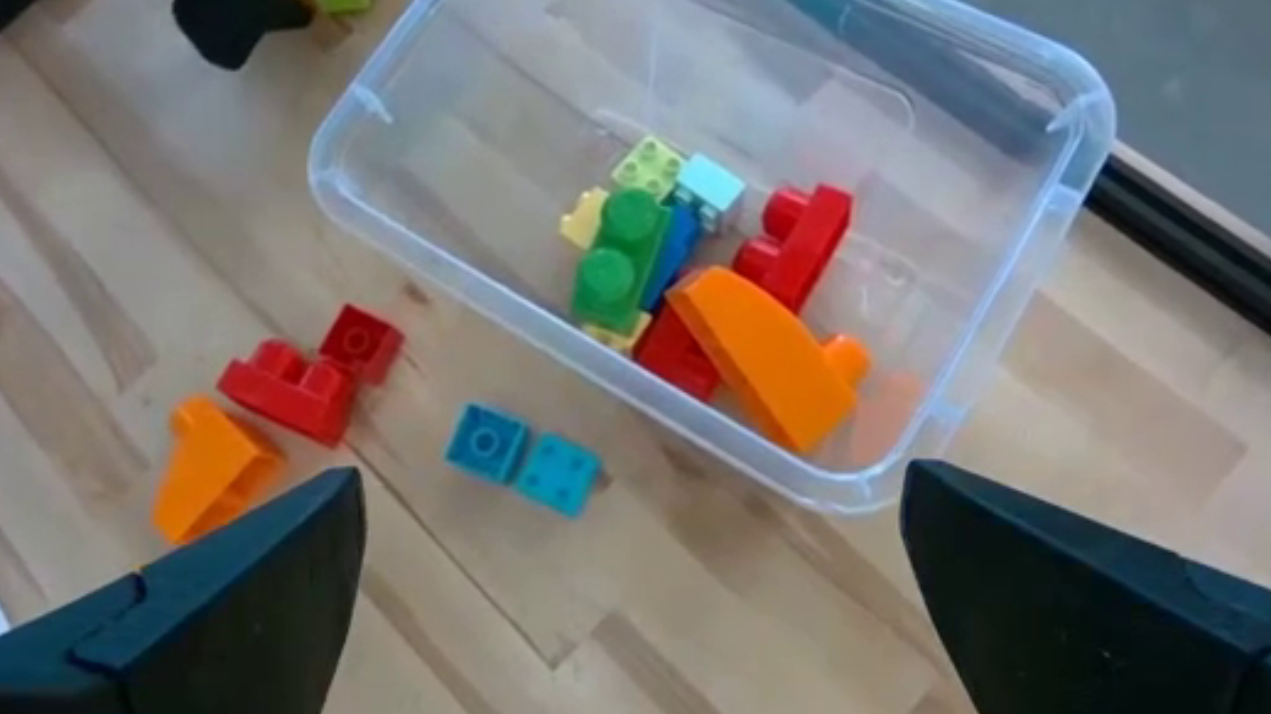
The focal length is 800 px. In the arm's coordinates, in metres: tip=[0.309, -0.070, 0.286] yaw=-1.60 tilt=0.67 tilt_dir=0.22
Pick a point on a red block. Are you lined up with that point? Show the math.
Red block: at (361, 344)
Where the gripper would land if lowered straight down: (715, 588)
Error right in the image ≈ -0.180 m
Error up in the image ≈ 0.125 m
Image right, in the arm's axes = (cos(yaw), sin(yaw)) = (cos(-1.60), sin(-1.60)) = (-0.029, -1.000)
Image up, in the arm's axes = (-sin(yaw), cos(yaw)) = (1.000, -0.029)
Move = error right × image right + error up × image up = -0.180 × (-0.029, -1.000) + 0.125 × (1.000, -0.029) = (0.130, 0.176) m
New position = tip + move = (0.309, -0.070) + (0.130, 0.176) = (0.439, 0.106) m
Distance to move = √(0.130² + 0.176²) = 0.219 m
Lined up (within 0.02 m)? 0.219 ≥ 0.02, so no
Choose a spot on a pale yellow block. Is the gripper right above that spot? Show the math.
Pale yellow block: at (577, 226)
Where the gripper would land if lowered straight down: (715, 588)
Error right in the image ≈ -0.060 m
Error up in the image ≈ 0.178 m
Image right, in the arm's axes = (cos(yaw), sin(yaw)) = (cos(-1.60), sin(-1.60)) = (-0.029, -1.000)
Image up, in the arm's axes = (-sin(yaw), cos(yaw)) = (1.000, -0.029)
Move = error right × image right + error up × image up = -0.060 × (-0.029, -1.000) + 0.178 × (1.000, -0.029) = (0.180, 0.055) m
New position = tip + move = (0.309, -0.070) + (0.180, 0.055) = (0.489, -0.015) m
Distance to move = √(0.180² + 0.055²) = 0.188 m
Lined up (within 0.02 m)? 0.188 ≥ 0.02, so no
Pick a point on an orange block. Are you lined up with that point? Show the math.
Orange block: at (224, 464)
Where the gripper would land if lowered straight down: (715, 588)
Error right in the image ≈ -0.243 m
Error up in the image ≈ 0.059 m
Image right, in the arm's axes = (cos(yaw), sin(yaw)) = (cos(-1.60), sin(-1.60)) = (-0.029, -1.000)
Image up, in the arm's axes = (-sin(yaw), cos(yaw)) = (1.000, -0.029)
Move = error right × image right + error up × image up = -0.243 × (-0.029, -1.000) + 0.059 × (1.000, -0.029) = (0.066, 0.241) m
New position = tip + move = (0.309, -0.070) + (0.066, 0.241) = (0.375, 0.171) m
Distance to move = √(0.066² + 0.241²) = 0.250 m
Lined up (within 0.02 m)? 0.250 ≥ 0.02, so no
